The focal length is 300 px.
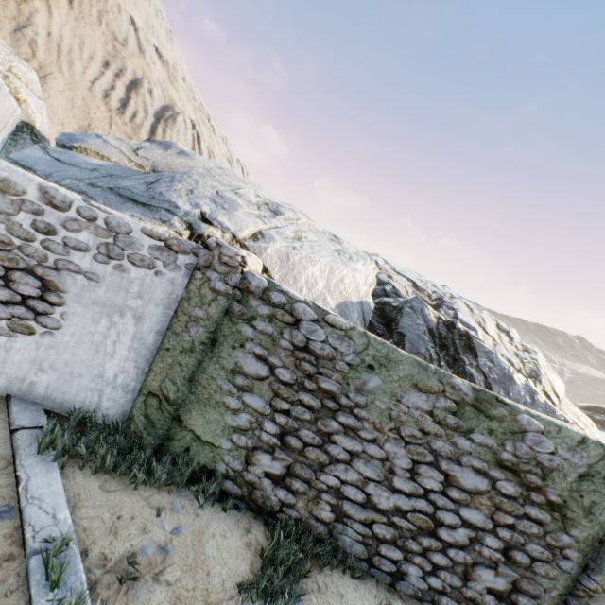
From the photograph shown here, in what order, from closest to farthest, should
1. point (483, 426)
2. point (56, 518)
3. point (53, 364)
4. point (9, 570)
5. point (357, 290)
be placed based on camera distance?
point (9, 570), point (56, 518), point (483, 426), point (53, 364), point (357, 290)

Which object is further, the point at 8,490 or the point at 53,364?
the point at 53,364

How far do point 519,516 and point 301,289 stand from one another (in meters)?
4.86

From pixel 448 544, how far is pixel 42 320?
6.24 metres

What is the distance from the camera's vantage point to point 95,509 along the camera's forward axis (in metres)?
3.29

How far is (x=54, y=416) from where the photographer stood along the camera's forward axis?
4254 mm

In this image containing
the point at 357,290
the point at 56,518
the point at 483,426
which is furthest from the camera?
the point at 357,290

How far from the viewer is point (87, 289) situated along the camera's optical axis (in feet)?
13.6

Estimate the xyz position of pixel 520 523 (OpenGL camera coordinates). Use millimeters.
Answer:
(2824, -2860, -3920)

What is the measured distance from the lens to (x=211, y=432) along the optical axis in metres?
4.25

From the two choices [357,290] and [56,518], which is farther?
[357,290]

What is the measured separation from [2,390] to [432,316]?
8.17 meters

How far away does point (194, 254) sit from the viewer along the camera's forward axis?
14.0 ft

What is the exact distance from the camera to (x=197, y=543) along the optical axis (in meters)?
3.46

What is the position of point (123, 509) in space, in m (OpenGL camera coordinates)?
(-2.04, -2.36, -3.44)

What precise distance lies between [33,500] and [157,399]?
4.99 feet

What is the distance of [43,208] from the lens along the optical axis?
3945mm

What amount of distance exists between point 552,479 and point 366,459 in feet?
7.70

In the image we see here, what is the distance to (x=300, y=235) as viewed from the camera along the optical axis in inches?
288

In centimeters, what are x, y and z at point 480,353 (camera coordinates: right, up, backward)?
(396, -112, -672)

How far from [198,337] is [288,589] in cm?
315

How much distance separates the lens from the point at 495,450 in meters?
3.93

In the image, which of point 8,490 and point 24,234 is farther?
point 24,234
